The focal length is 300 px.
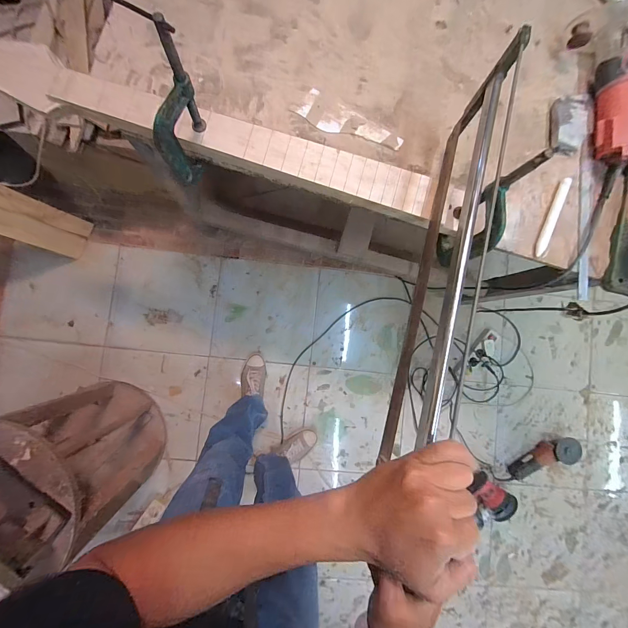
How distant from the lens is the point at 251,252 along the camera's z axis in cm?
121.1

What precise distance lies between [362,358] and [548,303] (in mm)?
790

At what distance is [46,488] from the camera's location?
64.3cm

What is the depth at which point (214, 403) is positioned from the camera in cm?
117.0

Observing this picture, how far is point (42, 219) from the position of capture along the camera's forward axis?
1.011m

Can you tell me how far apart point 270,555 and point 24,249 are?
1518 millimetres

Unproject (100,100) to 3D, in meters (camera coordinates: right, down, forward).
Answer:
(-0.338, -0.339, 0.457)

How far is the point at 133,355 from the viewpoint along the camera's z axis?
3.773 ft

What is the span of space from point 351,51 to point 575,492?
1704 mm

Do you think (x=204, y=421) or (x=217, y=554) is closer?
(x=217, y=554)

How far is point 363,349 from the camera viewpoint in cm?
123.3

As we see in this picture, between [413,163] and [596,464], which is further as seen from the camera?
[596,464]

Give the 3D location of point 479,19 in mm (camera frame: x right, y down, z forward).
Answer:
(306, -549, 547)

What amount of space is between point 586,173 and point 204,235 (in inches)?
44.53

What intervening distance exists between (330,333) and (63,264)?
107.9cm

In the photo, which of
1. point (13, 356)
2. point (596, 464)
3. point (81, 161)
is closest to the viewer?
point (81, 161)

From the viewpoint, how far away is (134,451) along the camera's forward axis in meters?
1.052

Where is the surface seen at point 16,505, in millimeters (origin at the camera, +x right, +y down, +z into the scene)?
(-633, 407, 636)

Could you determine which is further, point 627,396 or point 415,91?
point 627,396

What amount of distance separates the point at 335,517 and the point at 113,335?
3.882 feet

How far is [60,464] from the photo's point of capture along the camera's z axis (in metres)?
0.664

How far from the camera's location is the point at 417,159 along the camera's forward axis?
530 mm

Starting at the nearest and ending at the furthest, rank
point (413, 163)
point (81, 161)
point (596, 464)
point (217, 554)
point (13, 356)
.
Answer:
1. point (217, 554)
2. point (413, 163)
3. point (81, 161)
4. point (13, 356)
5. point (596, 464)
